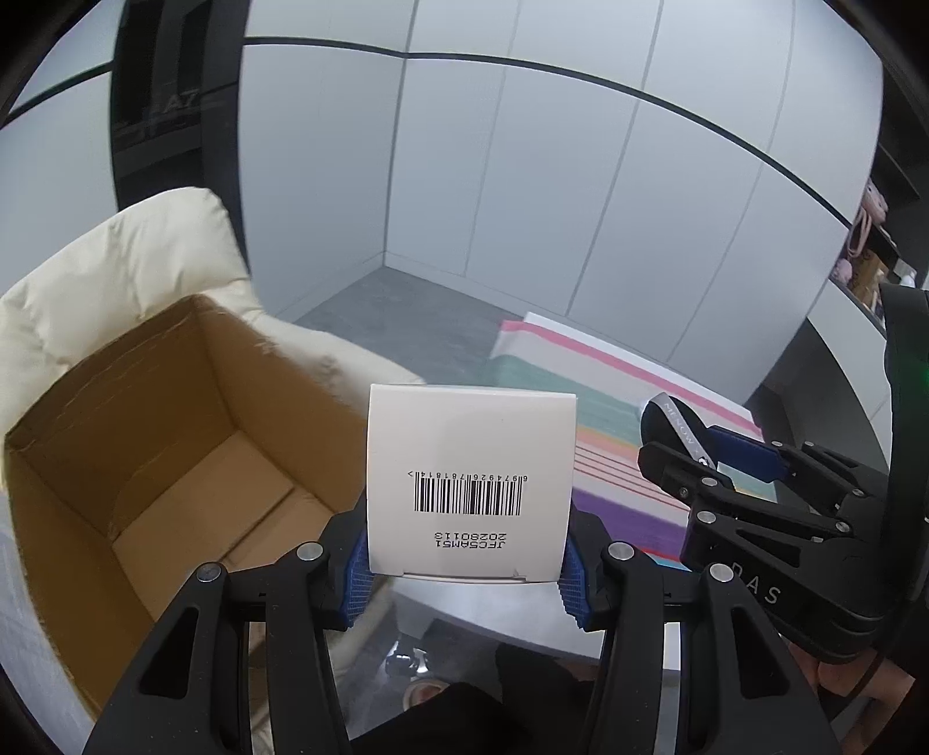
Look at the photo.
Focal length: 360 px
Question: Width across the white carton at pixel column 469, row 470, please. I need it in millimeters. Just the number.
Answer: 51

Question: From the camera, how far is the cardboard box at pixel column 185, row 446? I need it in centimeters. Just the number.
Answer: 35.0

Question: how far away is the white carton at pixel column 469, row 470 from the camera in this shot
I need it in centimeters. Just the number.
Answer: 8.5

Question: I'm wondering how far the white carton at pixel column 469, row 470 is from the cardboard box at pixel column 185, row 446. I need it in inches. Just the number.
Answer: 17.5

